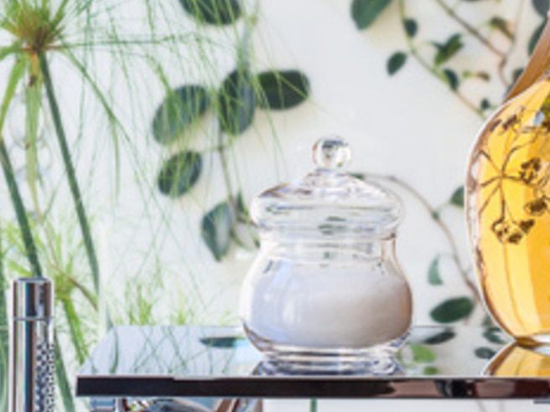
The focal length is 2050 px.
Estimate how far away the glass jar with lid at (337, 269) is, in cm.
153.4
